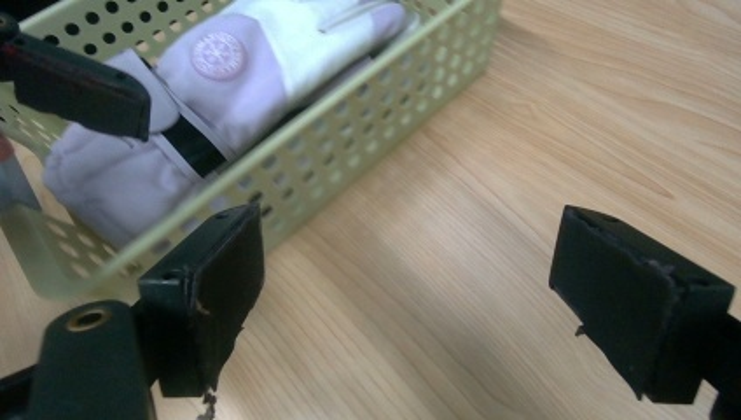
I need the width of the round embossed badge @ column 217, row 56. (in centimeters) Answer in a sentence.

The physical width of the round embossed badge @ column 217, row 56 comes out to 2.9 centimeters.

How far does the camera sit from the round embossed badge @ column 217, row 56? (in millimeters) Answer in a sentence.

Along the camera's viewing axis, the round embossed badge @ column 217, row 56 is 218 millimeters out.

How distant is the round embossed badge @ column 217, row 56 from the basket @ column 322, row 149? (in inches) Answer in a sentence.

The 3D distance between the basket @ column 322, row 149 and the round embossed badge @ column 217, row 56 comes to 3.4 inches.

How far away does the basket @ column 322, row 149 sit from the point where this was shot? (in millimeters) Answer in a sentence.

In this image, the depth of the basket @ column 322, row 149 is roughly 199 millimeters.

